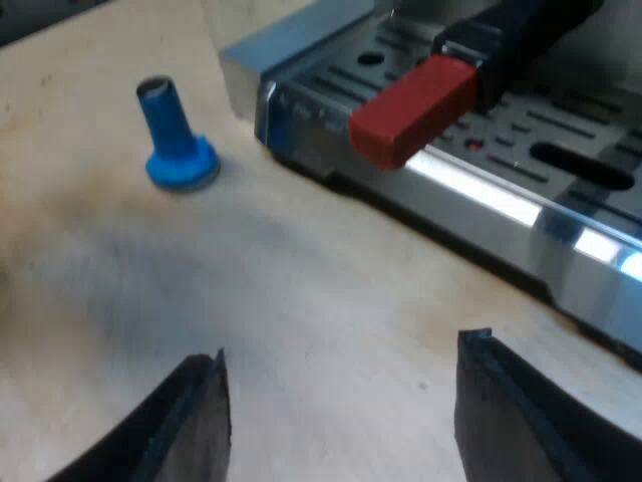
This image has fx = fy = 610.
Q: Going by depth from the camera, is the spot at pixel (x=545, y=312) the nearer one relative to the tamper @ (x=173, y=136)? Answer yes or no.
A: Yes.
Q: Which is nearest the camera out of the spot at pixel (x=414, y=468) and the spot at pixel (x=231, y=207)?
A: The spot at pixel (x=414, y=468).
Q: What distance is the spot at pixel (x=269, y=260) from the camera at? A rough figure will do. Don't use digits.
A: Thirty-eight centimetres.
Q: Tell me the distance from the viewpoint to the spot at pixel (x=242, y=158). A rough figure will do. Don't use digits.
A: Forty-five centimetres.
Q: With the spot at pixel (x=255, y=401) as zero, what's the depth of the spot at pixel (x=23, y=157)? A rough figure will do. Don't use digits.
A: Seventeen centimetres.
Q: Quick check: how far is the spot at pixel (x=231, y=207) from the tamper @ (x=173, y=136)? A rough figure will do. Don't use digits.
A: Six centimetres.
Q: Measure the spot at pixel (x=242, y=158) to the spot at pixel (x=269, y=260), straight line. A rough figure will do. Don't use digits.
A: Eleven centimetres.
